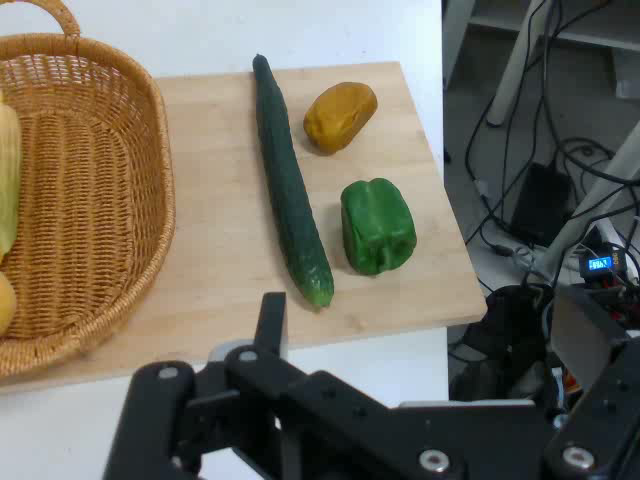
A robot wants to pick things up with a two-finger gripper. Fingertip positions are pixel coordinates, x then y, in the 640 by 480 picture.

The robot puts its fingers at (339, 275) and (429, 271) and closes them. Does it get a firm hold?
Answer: No

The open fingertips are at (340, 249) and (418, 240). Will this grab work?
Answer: Yes

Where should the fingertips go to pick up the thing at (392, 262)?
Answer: [[329, 228], [416, 225]]

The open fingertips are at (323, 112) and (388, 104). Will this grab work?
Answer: No

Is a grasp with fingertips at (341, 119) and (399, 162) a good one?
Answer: No

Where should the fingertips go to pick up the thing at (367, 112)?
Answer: [[309, 102], [369, 140]]

